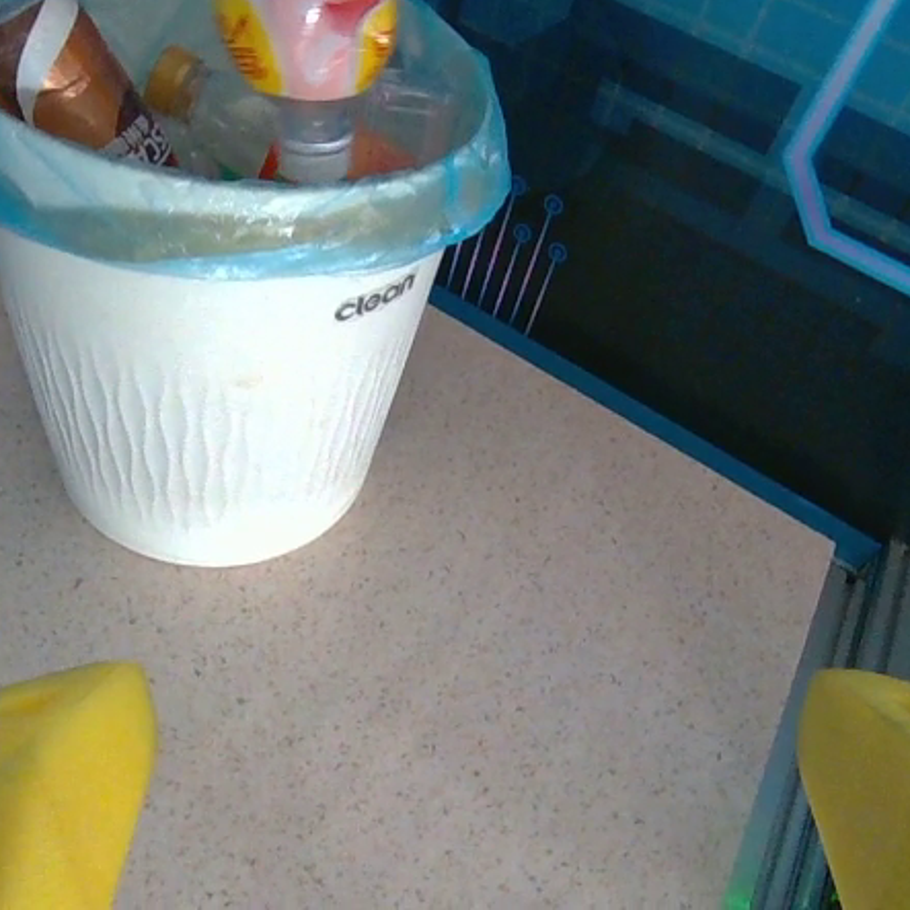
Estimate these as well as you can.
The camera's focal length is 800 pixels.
[request] What's the spacing between the jaw tips and the pink bottle at [309, 17]? Answer in m. Answer in JSON.
[reply] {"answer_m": 0.269}
[request] After going 0.6 m forward, am I still short of the brown-labelled bottle at [42, 68]? Answer in JSON.
[reply] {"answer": false}
[request] Side offset from my fingertips to the bin at [216, 378]? Answer in m. Answer in JSON. Use signs: + is left.
[reply] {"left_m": 0.123}
[request] how far forward must the claw go to be level with the bin at [216, 378]
Answer in m. Answer in JSON.
[reply] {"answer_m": 0.277}
[request] How far do the fingertips need to slide left or right to match up with the brown-labelled bottle at [42, 68]? Answer in m. Answer in JSON. Use signs: + is left.
[reply] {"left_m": 0.170}
[request] For the hand to aim right at the brown-labelled bottle at [42, 68], up or down according to its camera? Answer in JSON.
[reply] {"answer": "up"}
